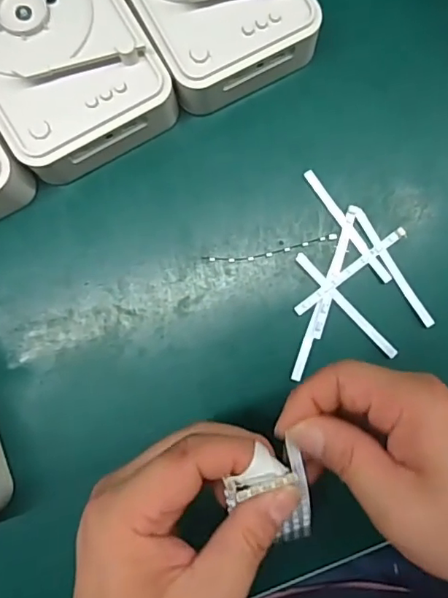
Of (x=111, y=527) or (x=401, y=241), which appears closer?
(x=111, y=527)

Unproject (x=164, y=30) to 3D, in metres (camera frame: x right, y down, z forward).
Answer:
(-0.033, -0.155, 0.307)

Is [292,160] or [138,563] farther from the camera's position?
[292,160]

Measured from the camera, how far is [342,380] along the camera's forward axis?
0.25 metres

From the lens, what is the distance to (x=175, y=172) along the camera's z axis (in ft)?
1.14

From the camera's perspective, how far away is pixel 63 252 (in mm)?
349

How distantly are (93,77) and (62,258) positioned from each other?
0.11 meters

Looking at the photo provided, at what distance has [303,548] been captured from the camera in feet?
1.13

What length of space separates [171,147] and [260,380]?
0.16 m

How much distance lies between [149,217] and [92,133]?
0.209 feet

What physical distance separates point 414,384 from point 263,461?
0.07 meters

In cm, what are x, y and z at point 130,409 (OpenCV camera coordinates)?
(-5.7, 6.8, 34.9)

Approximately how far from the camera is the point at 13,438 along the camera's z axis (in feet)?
1.14

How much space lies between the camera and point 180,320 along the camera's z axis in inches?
13.54

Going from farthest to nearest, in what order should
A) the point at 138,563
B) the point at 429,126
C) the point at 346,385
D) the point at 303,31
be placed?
the point at 429,126 > the point at 303,31 > the point at 346,385 > the point at 138,563

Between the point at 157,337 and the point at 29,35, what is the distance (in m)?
0.19

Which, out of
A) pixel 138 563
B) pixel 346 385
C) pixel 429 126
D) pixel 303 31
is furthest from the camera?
pixel 429 126

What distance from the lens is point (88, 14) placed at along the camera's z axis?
308 mm

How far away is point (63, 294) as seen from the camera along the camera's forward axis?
347mm

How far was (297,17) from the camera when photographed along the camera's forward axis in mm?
305

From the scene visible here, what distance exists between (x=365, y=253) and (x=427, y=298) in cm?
5.0

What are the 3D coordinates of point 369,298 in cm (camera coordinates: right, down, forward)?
(9.5, -0.1, 33.8)

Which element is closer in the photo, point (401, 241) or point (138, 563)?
point (138, 563)
